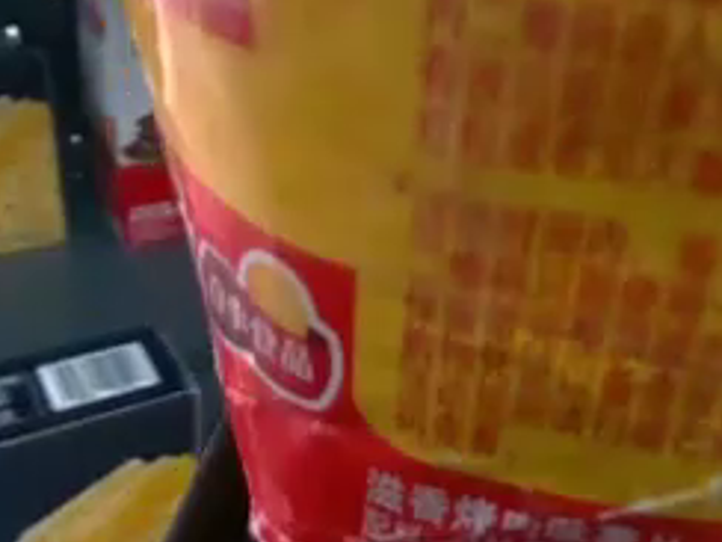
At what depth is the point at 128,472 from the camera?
0.299 meters

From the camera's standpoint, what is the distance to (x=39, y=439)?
0.278m

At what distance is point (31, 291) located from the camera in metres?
0.493

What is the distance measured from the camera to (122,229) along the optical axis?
0.511m

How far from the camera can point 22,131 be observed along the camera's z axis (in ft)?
1.545

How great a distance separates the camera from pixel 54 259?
514 mm

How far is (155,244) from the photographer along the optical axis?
1.723ft

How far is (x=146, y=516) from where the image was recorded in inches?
12.29
